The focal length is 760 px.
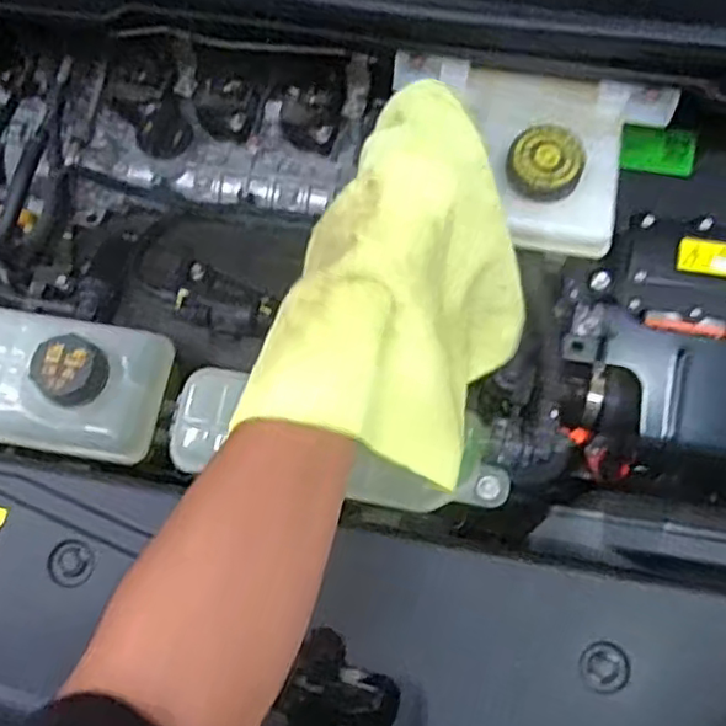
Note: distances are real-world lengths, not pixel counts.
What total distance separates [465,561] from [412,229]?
0.792 ft

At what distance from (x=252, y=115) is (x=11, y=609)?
19.49 inches

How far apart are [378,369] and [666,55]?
0.353 metres

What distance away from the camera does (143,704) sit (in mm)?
309

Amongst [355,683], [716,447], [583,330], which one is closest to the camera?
[355,683]

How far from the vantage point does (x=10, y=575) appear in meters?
0.517

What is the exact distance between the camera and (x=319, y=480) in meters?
0.369

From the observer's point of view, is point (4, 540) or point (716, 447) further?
point (716, 447)

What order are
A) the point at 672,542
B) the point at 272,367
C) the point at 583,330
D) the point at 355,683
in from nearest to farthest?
the point at 272,367
the point at 355,683
the point at 672,542
the point at 583,330

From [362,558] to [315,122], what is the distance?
1.422 ft

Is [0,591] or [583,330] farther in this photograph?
[583,330]

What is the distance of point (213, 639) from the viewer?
1.067ft

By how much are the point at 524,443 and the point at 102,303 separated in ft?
1.309

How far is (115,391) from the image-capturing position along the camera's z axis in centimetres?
59.4

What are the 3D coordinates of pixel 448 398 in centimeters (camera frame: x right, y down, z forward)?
(5.2, 2.1, 45.9)

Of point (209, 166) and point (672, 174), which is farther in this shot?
point (209, 166)

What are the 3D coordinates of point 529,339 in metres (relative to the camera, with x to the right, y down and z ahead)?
(0.130, -0.019, 0.592)

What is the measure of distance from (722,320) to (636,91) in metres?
0.215

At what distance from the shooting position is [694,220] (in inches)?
24.94

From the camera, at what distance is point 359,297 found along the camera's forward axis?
406mm

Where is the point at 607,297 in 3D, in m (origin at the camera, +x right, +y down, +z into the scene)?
(0.208, -0.056, 0.645)

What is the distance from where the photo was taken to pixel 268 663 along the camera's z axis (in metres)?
0.341

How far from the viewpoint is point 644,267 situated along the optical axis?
0.637 m
